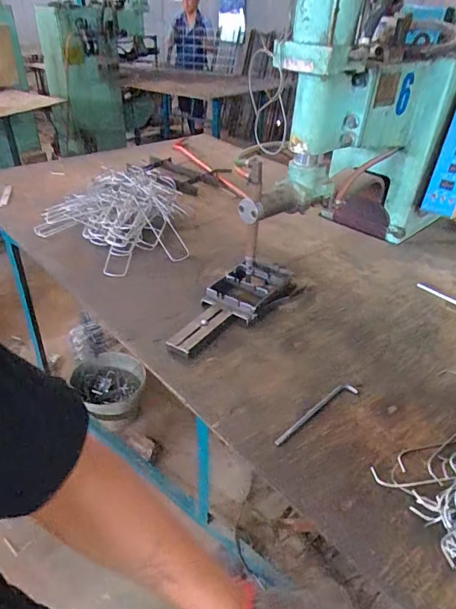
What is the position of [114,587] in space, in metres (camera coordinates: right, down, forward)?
(-0.348, 0.868, 1.308)

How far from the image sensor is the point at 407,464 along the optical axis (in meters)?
0.686

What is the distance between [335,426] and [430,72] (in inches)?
34.80

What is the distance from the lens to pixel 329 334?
3.212 ft

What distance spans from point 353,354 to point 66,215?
1004mm

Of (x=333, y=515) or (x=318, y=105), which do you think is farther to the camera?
(x=318, y=105)

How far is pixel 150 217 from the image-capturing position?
1324 mm

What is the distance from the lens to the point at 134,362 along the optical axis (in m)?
1.822

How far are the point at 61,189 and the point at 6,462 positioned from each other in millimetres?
1499

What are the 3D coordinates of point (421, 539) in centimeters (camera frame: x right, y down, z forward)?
(26.9, 32.6, 59.1)

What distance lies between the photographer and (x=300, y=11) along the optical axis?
825 mm

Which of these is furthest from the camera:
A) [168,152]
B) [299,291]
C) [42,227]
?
[168,152]

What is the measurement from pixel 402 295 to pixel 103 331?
1402 millimetres

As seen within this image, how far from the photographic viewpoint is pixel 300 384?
844mm

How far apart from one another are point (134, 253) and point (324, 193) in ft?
1.833

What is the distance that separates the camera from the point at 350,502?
2.137 feet

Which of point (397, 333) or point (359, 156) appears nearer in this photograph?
point (397, 333)

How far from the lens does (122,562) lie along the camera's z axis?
1.286 feet

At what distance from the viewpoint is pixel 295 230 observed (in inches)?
53.67

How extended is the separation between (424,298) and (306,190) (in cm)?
41.1

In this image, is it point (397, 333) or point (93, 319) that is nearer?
point (397, 333)

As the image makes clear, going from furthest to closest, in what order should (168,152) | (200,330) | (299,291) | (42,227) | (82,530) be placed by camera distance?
(168,152), (42,227), (299,291), (200,330), (82,530)

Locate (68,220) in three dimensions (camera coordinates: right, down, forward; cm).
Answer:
(-51.0, -26.9, 136.1)
